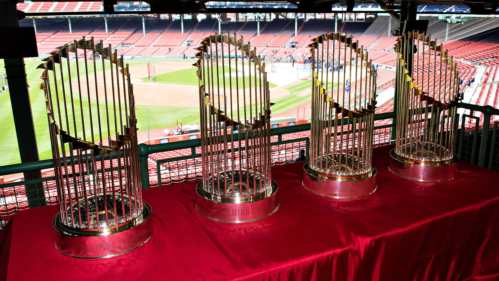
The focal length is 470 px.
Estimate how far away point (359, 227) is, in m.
1.412
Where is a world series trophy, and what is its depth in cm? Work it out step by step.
Location: (87, 155)
Endpoints: (84, 36), (106, 257)
Size in pixels = sqrt((106 - 84)^2 + (257 - 36)^2) = 222 px
Physical size: about 62.2 cm
Depth = focal length * physical size / size in pixels = 470 * 62.2 / 222 = 131.7 cm
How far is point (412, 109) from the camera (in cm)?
167.2
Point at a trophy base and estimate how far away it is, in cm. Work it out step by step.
Location: (103, 237)
Endpoints: (55, 244), (152, 231)
Size in pixels = sqrt((152 - 55)^2 + (244 - 231)^2) = 98 px
Physical size: about 26.5 cm
Depth = focal length * physical size / size in pixels = 470 * 26.5 / 98 = 127.1 cm
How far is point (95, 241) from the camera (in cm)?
127.2
